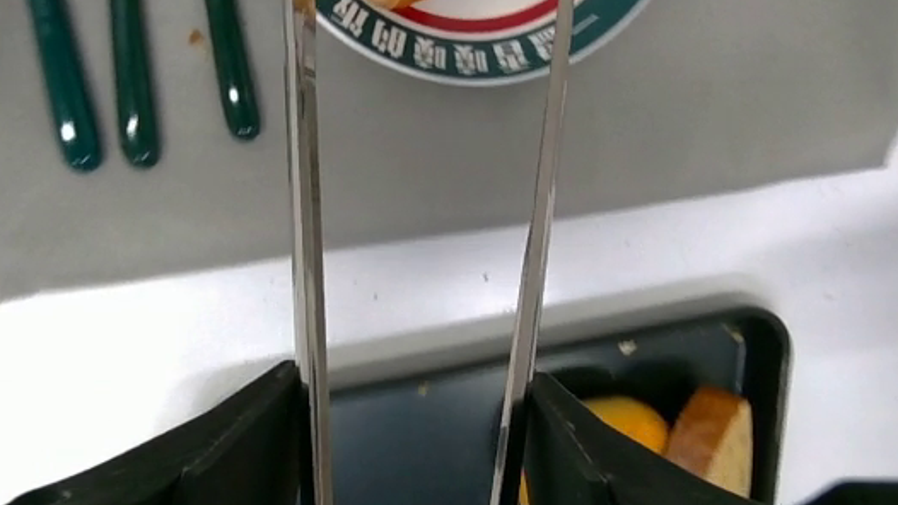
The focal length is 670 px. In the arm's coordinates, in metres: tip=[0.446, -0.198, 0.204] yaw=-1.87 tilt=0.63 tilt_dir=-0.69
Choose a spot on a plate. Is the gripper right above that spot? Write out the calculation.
Plate: at (482, 33)
Where the gripper would land: (326, 231)
Gap right in the image ~ 0.069 m
Gap up in the image ~ 0.086 m
Image right, in the arm's axes = (cos(yaw), sin(yaw)) = (cos(-1.87), sin(-1.87)) = (-0.295, -0.956)
Image up, in the arm's axes = (-sin(yaw), cos(yaw)) = (0.956, -0.295)
Move = gap right * image right + gap up * image up = 0.069 * (-0.295, -0.956) + 0.086 * (0.956, -0.295) = (0.062, -0.091) m
New position = tip + move = (0.446, -0.198) + (0.062, -0.091) = (0.508, -0.289) m
Distance to move = sqrt(0.062**2 + (-0.091)**2) = 0.110 m
Lined up (within 0.02 m)? 0.110 >= 0.02, so no
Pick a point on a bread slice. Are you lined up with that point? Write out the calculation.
Bread slice: at (709, 444)
Where the gripper would land: (326, 231)
Gap right in the image ~ 0.193 m
Gap up in the image ~ -0.116 m
Image right, in the arm's axes = (cos(yaw), sin(yaw)) = (cos(-1.87), sin(-1.87)) = (-0.295, -0.956)
Image up, in the arm's axes = (-sin(yaw), cos(yaw)) = (0.956, -0.295)
Move = gap right * image right + gap up * image up = 0.193 * (-0.295, -0.956) + (-0.116) * (0.956, -0.295) = (-0.168, -0.150) m
New position = tip + move = (0.446, -0.198) + (-0.168, -0.150) = (0.278, -0.348) m
Distance to move = sqrt((-0.168)**2 + (-0.150)**2) = 0.225 m
Lined up (within 0.02 m)? 0.225 >= 0.02, so no
